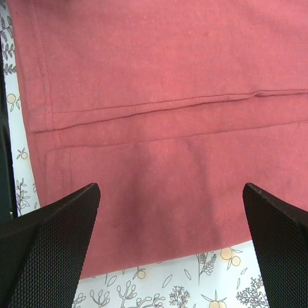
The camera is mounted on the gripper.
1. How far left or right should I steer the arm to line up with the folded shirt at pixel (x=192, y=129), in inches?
right by 0.7 in
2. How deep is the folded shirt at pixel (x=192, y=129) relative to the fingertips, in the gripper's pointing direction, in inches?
3.2 in
